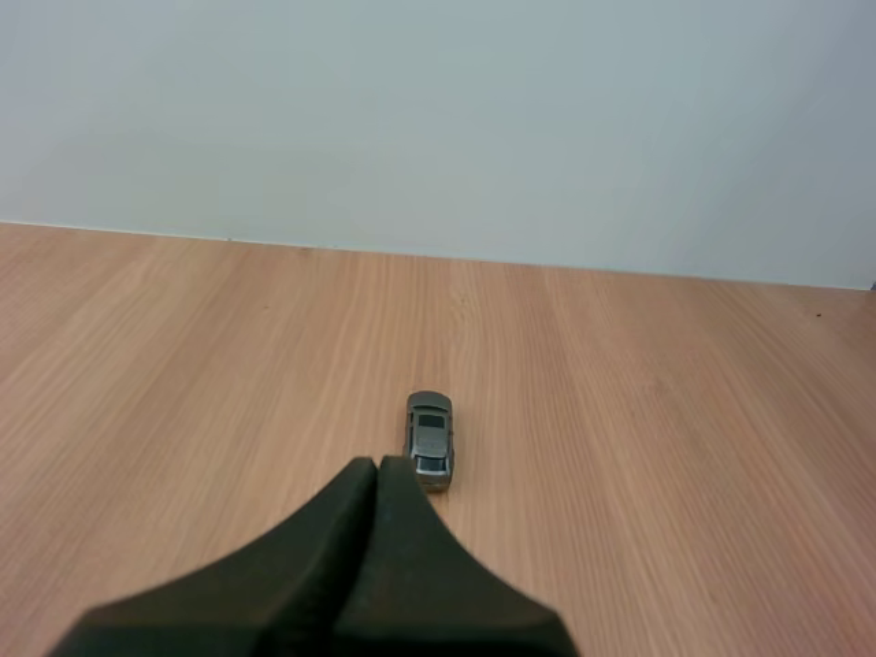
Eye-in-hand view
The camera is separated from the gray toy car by 27.6 cm.
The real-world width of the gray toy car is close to 2.4 cm.
